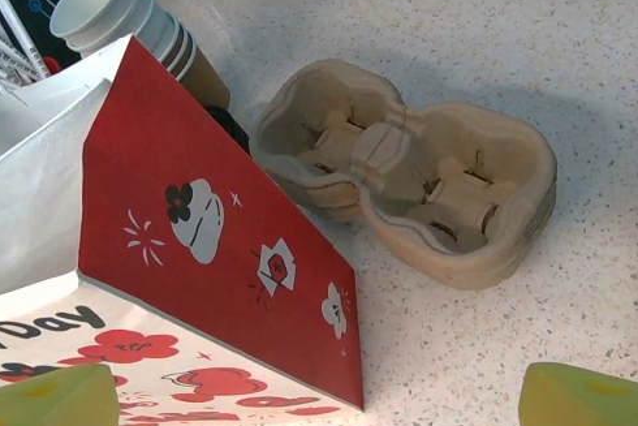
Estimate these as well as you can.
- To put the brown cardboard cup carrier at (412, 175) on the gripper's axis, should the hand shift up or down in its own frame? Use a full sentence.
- To aim directly at the brown cardboard cup carrier at (412, 175), the end effector must shift, in its own frame, down.
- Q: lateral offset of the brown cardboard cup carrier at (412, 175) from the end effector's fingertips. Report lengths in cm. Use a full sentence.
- The side-to-side move that centers the gripper on the brown cardboard cup carrier at (412, 175) is 6.7 cm right.
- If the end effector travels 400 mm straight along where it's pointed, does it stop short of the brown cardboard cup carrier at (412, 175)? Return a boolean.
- False
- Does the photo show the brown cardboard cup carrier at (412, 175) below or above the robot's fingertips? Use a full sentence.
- In the photo, the brown cardboard cup carrier at (412, 175) is above the robot's fingertips.
